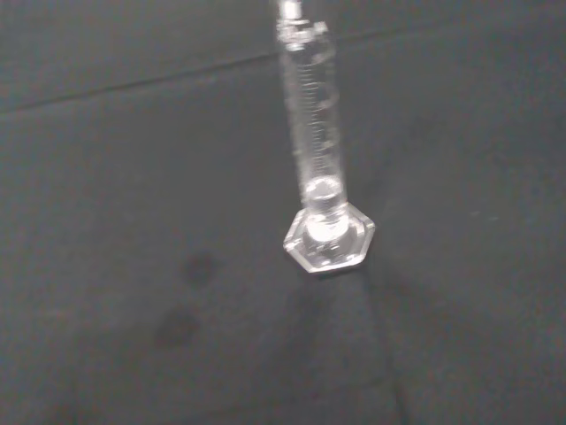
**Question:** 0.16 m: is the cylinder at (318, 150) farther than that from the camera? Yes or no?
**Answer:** Yes

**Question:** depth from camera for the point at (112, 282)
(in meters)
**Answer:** About 0.390 m

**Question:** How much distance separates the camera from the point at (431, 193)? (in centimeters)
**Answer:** About 40.1 cm

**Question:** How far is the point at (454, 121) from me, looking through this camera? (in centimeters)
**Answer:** About 44.7 cm

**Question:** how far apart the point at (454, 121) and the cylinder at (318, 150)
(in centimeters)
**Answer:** About 18.4 cm

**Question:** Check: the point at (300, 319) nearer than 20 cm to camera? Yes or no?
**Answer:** No

